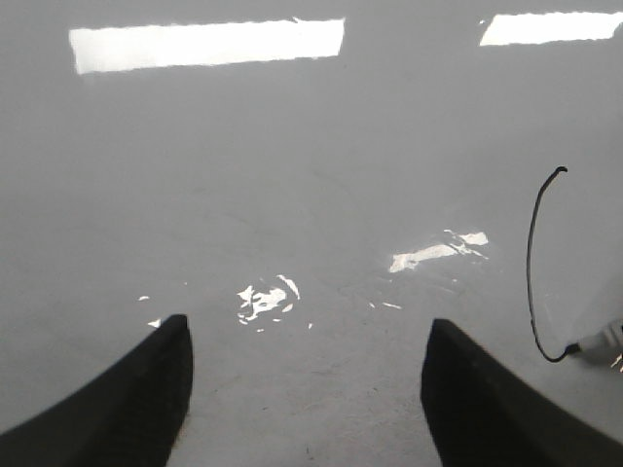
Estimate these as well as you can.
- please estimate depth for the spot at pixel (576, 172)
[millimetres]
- 291 millimetres
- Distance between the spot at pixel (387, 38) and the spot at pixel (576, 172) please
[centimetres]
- 14.3 centimetres
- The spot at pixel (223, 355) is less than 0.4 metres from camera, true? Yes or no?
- yes
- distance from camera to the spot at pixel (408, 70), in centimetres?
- 25.4 centimetres
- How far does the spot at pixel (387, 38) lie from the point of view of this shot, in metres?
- 0.252 metres
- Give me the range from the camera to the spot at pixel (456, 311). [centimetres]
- 24.5 centimetres
